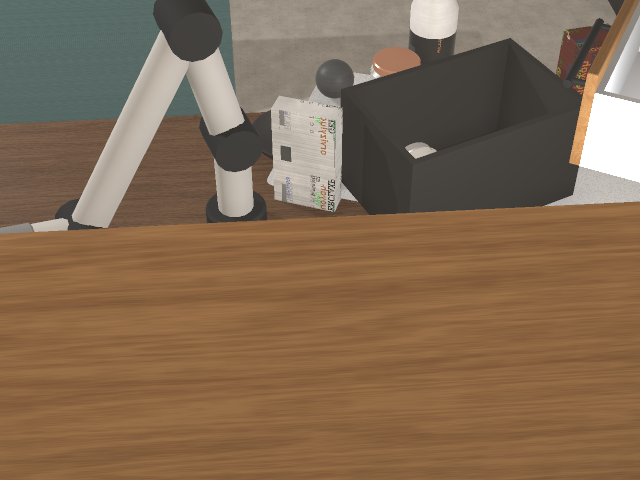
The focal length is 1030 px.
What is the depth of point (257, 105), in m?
3.27
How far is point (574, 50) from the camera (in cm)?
154.0
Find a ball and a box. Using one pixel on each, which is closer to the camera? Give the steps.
Ball: at (334, 77), depth ≈ 173.0 cm
Box: at (307, 153), depth ≈ 149.9 cm
Depths: 149.9 < 173.0
Answer: box
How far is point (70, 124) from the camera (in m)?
1.73
